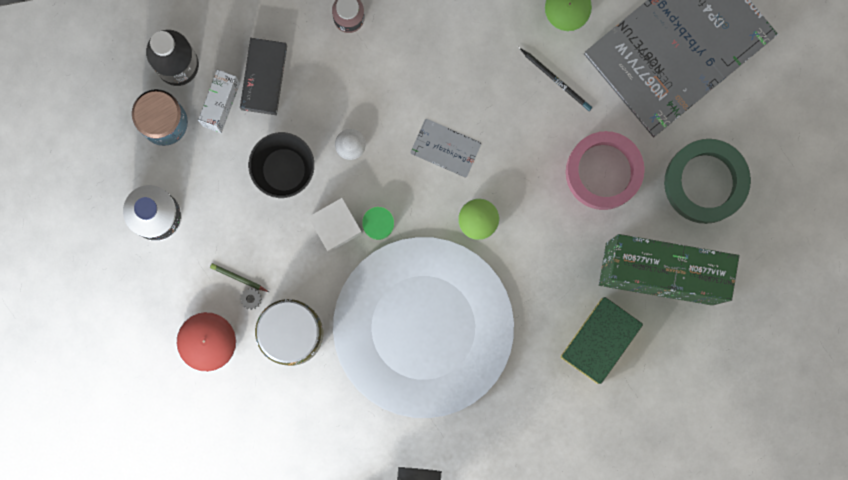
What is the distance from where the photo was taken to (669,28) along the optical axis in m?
3.537

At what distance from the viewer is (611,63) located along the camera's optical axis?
11.592ft

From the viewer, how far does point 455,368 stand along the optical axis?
352.9 centimetres

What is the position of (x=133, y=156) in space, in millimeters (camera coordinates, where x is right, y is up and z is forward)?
(-403, 116, 3546)

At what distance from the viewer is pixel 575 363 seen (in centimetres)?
349.5

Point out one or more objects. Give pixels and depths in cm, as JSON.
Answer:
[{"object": "jar", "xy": [289, 332], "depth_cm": 342.1}, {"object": "sponge", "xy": [601, 340], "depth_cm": 349.7}]

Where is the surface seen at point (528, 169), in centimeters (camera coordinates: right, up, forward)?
(14.5, 9.8, 354.9)

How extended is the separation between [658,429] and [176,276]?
27.53 inches

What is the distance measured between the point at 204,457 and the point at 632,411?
1.949 ft

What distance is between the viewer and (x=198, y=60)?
355.3 cm

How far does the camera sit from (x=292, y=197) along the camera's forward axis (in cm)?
354.4

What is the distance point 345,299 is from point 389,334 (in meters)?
0.078

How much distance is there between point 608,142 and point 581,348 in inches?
11.23

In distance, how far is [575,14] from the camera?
3504 millimetres

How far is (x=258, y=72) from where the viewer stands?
3.519m
